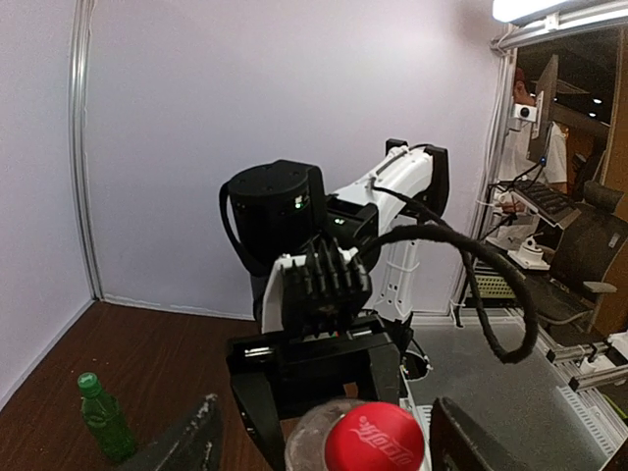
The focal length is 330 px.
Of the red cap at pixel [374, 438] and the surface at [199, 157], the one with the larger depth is the surface at [199, 157].
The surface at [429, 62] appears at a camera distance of 62.7 centimetres.
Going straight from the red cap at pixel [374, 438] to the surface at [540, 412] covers 68.0 centimetres.
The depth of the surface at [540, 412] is 52.0 centimetres.
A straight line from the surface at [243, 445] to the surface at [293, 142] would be 59.5 centimetres long.
